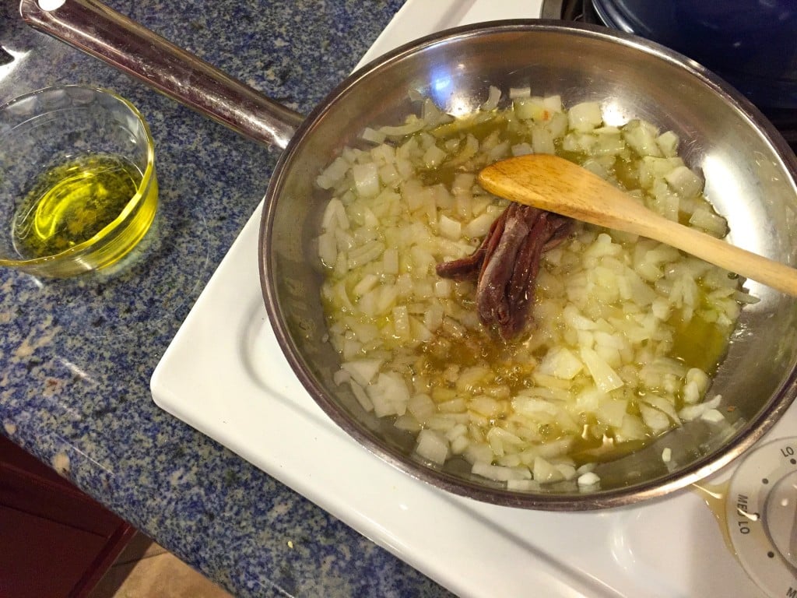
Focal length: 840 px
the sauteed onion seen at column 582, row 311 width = 22.0 cm.
